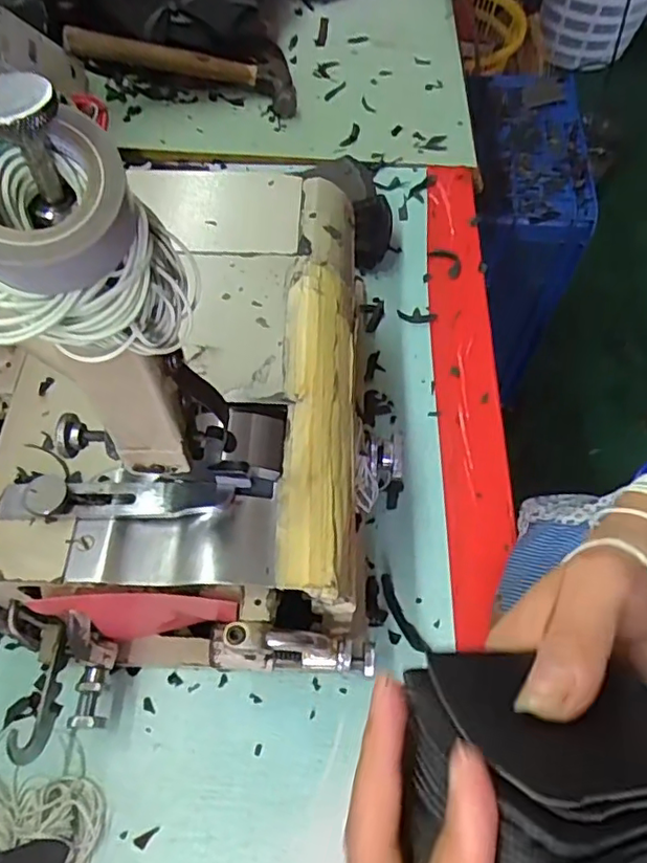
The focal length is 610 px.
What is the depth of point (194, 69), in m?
0.729
